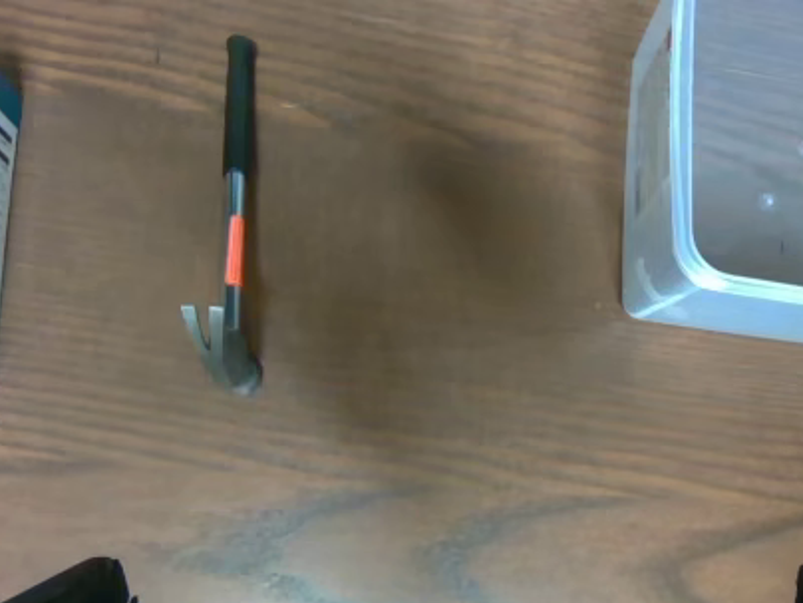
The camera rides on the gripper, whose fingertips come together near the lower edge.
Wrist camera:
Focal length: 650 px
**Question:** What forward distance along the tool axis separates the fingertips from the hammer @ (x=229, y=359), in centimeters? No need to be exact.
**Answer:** 19 centimeters

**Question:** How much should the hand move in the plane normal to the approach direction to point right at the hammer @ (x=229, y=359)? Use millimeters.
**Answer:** 115 millimeters to the left, 57 millimeters down

